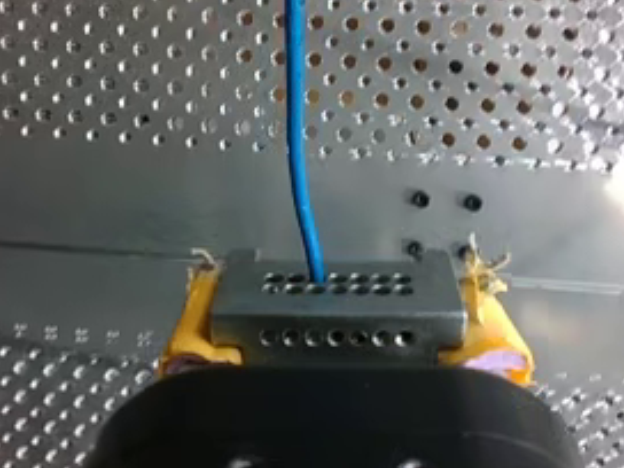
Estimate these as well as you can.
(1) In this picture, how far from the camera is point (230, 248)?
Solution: about 44.7 cm
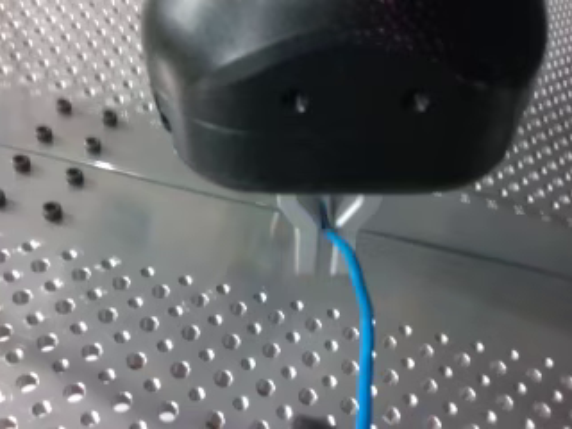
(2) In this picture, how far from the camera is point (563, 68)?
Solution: about 57.2 cm
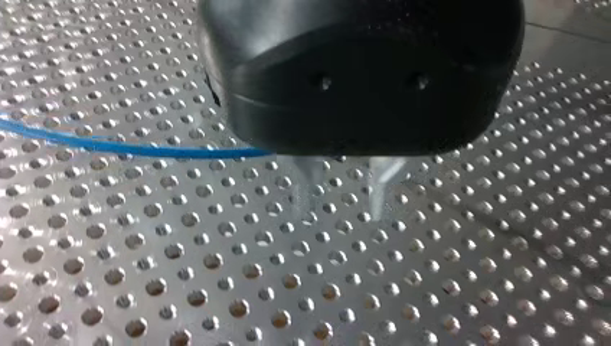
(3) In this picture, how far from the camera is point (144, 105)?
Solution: about 27.7 cm
